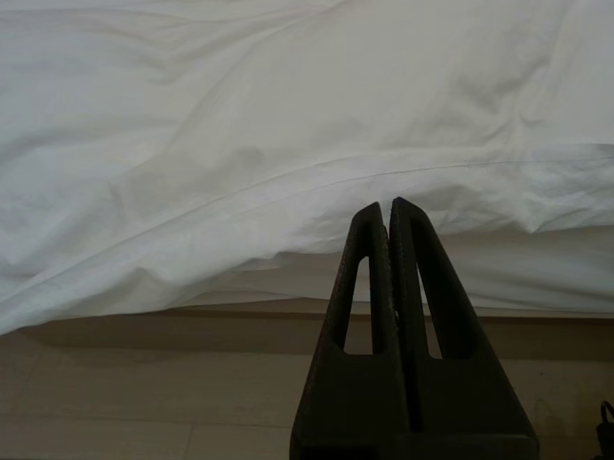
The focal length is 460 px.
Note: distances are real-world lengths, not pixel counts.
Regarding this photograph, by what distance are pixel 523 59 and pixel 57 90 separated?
0.368m

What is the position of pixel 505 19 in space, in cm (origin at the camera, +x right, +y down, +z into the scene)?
(13.7, -14.5, 30.5)

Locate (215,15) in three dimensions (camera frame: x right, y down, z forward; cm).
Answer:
(-8.5, -20.2, 43.9)

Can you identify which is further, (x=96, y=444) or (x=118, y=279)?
(x=96, y=444)

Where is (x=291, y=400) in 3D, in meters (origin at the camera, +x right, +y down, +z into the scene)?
(-0.028, 0.320, 0.855)

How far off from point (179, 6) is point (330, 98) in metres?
0.251

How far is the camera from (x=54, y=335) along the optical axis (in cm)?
101.6

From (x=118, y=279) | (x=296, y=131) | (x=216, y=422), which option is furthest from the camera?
(x=216, y=422)

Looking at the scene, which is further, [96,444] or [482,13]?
[96,444]

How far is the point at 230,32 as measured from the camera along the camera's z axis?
412 mm

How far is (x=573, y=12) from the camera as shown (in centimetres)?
33.3

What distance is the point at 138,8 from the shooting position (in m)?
0.456

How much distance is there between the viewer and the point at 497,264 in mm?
444

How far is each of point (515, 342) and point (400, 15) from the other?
708mm

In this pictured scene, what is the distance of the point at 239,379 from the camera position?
35.30 inches

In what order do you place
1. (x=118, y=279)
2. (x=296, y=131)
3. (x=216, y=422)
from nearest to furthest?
(x=296, y=131)
(x=118, y=279)
(x=216, y=422)

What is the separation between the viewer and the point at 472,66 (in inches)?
11.62

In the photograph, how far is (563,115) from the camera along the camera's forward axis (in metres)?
0.307

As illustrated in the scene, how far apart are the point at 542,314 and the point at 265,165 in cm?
40.6

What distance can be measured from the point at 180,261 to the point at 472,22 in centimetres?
25.4

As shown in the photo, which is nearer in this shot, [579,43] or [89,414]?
[579,43]

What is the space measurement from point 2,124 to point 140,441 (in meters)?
0.661

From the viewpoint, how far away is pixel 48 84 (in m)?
0.398
